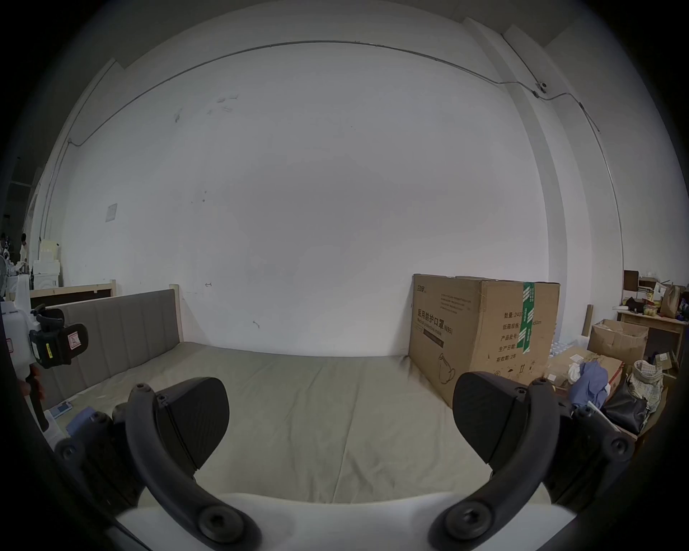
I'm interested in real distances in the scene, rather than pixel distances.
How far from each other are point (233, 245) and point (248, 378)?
2.423 feet

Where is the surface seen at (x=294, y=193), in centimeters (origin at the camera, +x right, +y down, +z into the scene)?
(-28.6, -47.4, 108.5)

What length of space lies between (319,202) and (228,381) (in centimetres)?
101.7

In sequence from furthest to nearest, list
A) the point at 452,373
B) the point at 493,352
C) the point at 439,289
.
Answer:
the point at 439,289 > the point at 452,373 > the point at 493,352

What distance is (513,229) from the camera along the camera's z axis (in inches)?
46.24

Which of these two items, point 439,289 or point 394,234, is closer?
point 439,289

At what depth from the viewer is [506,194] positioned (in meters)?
1.162

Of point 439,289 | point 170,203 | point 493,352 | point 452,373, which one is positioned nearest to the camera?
point 493,352

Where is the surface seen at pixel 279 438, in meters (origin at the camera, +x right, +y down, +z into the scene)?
(-0.188, 0.472, 0.452)

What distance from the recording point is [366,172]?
3.625 feet

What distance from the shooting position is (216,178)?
3.435ft

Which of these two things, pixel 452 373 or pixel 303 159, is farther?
pixel 303 159

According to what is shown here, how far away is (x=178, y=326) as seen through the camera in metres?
1.022

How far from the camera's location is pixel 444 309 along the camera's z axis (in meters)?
0.781

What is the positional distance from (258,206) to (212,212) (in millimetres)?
316

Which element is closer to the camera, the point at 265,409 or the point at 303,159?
the point at 265,409

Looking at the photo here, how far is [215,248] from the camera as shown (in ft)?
3.502

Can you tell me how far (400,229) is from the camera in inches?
44.39

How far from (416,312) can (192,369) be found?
120.5cm

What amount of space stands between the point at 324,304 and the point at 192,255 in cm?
90.5

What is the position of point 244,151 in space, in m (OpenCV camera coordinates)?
(-0.641, -0.799, 1.051)

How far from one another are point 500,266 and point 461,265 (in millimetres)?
374

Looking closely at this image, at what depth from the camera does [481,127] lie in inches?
44.60
